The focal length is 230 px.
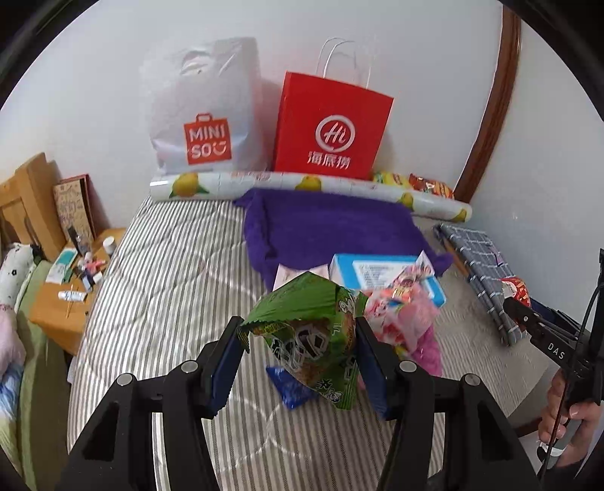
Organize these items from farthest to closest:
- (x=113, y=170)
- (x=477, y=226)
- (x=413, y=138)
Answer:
(x=477, y=226) → (x=413, y=138) → (x=113, y=170)

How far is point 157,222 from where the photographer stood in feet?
1.225

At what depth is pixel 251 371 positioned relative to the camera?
0.759 ft

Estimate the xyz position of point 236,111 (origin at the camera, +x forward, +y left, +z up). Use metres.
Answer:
(0.341, 0.110, 0.269)

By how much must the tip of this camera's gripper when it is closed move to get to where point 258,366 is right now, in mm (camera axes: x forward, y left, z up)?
(107, 44, -81)

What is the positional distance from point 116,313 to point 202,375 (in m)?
0.273

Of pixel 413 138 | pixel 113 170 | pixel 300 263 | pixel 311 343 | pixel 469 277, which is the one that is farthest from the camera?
pixel 413 138

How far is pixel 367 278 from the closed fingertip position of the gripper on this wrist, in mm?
173

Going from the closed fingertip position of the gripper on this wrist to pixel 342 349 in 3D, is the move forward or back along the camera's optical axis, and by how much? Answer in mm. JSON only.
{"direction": "back", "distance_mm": 38}

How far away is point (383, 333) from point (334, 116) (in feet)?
1.344

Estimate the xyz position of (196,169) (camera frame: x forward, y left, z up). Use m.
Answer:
(0.404, 0.203, 0.186)

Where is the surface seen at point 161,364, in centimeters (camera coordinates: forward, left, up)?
(21.1, 15.5, -11.5)

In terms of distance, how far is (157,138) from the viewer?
1.148 ft

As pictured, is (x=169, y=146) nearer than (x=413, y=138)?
Yes

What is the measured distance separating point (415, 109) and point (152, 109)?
2.161 ft

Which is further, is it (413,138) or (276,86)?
(413,138)

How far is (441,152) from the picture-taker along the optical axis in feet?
1.983

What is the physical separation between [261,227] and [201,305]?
15.0cm

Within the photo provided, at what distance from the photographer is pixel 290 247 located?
14.93 inches

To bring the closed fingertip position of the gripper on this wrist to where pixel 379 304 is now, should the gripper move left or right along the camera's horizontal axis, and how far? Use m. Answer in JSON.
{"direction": "right", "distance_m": 0.088}

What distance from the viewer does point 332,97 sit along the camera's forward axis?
0.368 metres

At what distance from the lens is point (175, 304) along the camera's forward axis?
0.272 meters

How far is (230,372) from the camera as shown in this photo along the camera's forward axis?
83 millimetres

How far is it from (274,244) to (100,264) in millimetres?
515

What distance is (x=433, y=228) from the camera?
0.518m

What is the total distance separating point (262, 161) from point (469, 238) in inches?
21.72

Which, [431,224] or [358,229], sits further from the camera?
[431,224]
